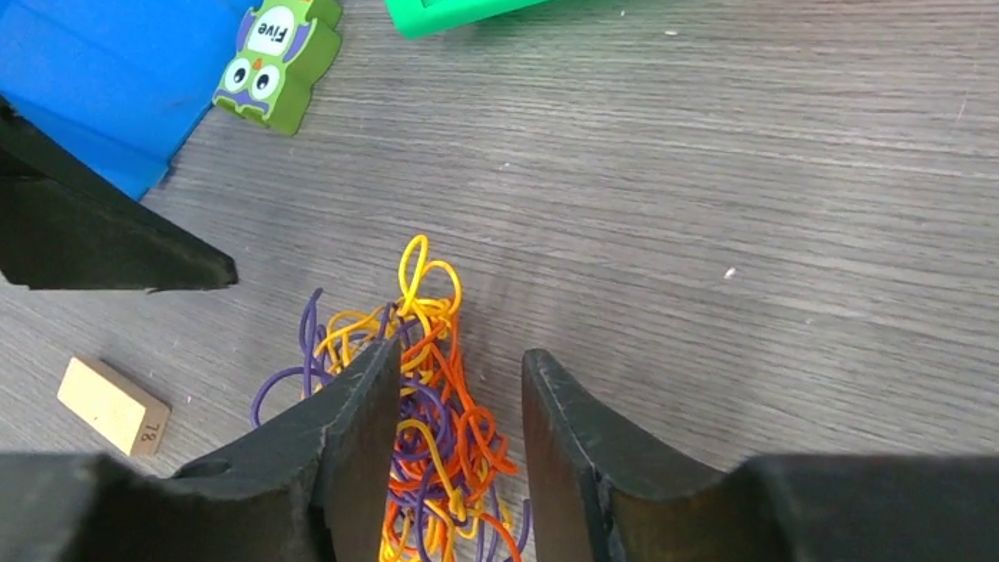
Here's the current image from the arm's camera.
With scissors working down from the picture's top, which of the green owl toy or the tan block at 126,415 do they reach first? The green owl toy
To list the green owl toy after the tan block at 126,415 when naming things across the image from one edge to the other, which edge, left or right, do you begin at? Left
If objects were handed over in order from the top of the image to the bottom, which of the green owl toy or the tan block at 126,415 would be handed over first? The green owl toy
Printed on a clear overhead transparency and flipped over, which side of the green owl toy would the tan block at 126,415 show up on, left or right? Right
